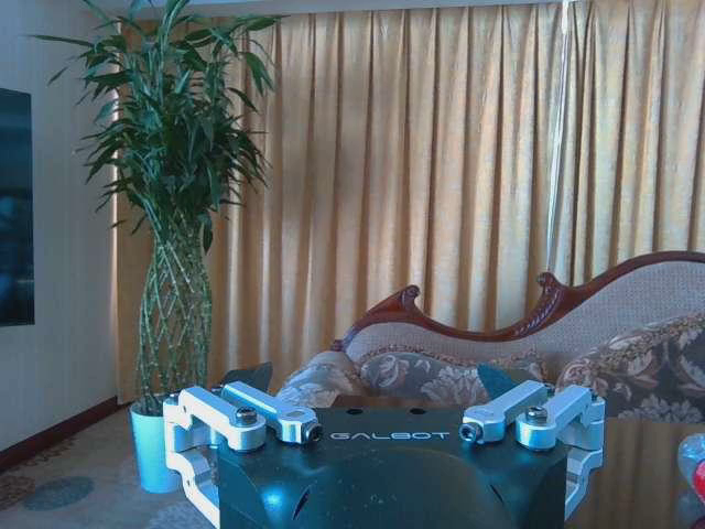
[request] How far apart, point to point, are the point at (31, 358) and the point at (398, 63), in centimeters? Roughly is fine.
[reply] Roughly 241 centimeters
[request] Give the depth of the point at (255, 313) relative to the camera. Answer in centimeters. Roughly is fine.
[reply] Roughly 255 centimeters
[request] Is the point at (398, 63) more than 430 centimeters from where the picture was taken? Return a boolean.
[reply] False
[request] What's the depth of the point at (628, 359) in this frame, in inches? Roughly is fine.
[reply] Roughly 60 inches
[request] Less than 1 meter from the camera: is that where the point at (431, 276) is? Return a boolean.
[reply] False
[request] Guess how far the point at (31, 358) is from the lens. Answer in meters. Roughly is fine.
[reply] Roughly 2.10 meters
